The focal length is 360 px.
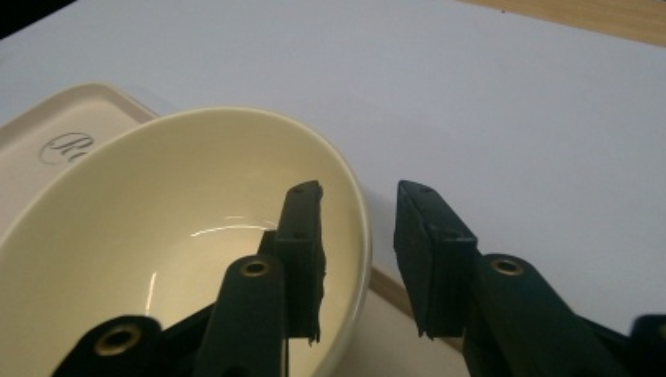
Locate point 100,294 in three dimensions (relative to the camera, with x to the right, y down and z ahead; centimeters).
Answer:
(-9.4, 4.3, 14.2)

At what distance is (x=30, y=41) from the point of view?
1.120 ft

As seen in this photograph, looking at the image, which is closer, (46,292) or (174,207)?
(46,292)

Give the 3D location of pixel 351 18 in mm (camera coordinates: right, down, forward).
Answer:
(15, -139, 292)

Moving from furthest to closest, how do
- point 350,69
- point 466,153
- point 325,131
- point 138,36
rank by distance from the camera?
point 138,36, point 350,69, point 325,131, point 466,153

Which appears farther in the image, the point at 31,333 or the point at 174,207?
the point at 174,207

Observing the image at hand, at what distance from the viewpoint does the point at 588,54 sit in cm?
23.2

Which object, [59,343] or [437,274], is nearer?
[437,274]

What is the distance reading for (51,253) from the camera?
0.13 meters

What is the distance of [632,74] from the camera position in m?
0.22

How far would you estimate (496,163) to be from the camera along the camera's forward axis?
0.19 m

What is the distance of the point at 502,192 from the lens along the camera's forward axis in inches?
7.13

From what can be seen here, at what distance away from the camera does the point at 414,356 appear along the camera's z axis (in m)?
0.14

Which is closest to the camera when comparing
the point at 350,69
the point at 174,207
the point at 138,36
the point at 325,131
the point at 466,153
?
the point at 174,207

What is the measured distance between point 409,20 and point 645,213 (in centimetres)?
20.1

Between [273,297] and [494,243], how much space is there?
0.14 metres

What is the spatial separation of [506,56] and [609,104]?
0.07 meters

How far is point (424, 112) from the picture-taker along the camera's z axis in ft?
0.72

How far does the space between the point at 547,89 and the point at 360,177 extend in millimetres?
130

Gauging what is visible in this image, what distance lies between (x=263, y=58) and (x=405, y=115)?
0.13 m

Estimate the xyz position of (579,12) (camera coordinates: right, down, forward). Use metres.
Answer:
(0.202, -0.144, 0.293)

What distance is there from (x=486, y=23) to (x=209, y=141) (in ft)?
0.74

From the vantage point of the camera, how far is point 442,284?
7.4 cm
